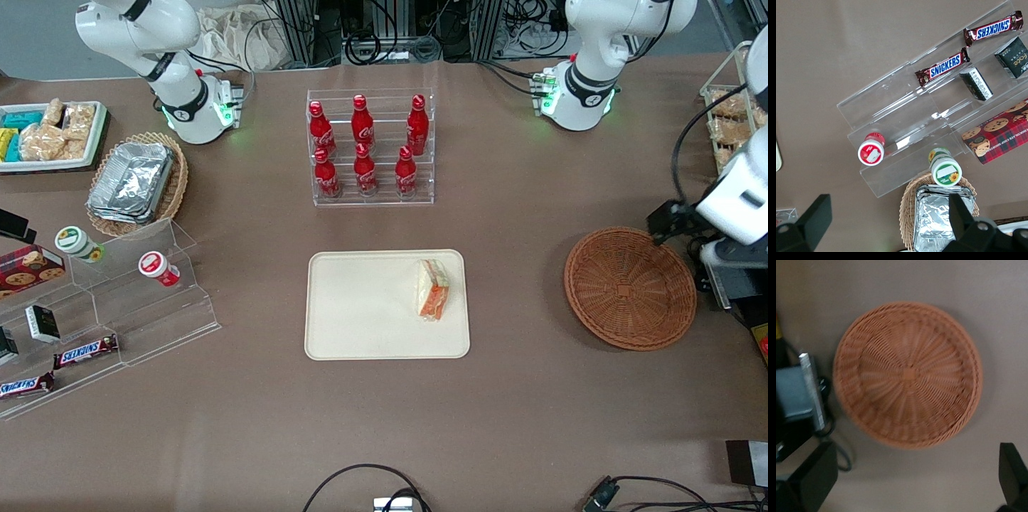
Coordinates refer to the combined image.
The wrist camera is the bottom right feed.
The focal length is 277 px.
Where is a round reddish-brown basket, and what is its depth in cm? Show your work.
Pixel: (907, 376)
Edges: (855, 321), (962, 428)
Apparent size = √((962 - 855)² + (428 - 321)²) = 151 px
Actual size ≈ 29.3 cm
Depth = focal length × actual size / apparent size = 277 × 29.3 / 151 = 53.7 cm
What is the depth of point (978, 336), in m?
0.564
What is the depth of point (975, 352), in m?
0.512
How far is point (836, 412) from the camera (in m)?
0.621
